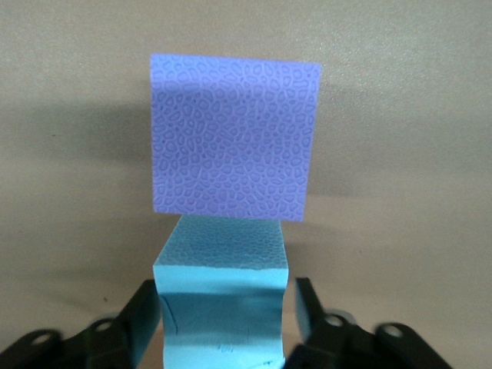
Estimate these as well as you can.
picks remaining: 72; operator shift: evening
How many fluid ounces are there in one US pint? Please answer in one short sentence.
There are 16 US fluid ounces in one US pint.
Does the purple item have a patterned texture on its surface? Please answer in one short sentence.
Yes, its surface has a patterned texture.
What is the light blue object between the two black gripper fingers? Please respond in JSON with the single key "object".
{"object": "block"}
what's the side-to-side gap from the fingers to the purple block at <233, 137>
Right by 0.2 inches
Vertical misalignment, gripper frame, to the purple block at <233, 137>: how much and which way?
Up by 3.3 inches
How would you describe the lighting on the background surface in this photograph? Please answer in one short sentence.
The lighting is uneven, with soft shadows across the surface.
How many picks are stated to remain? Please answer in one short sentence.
There are 72 picks remaining.
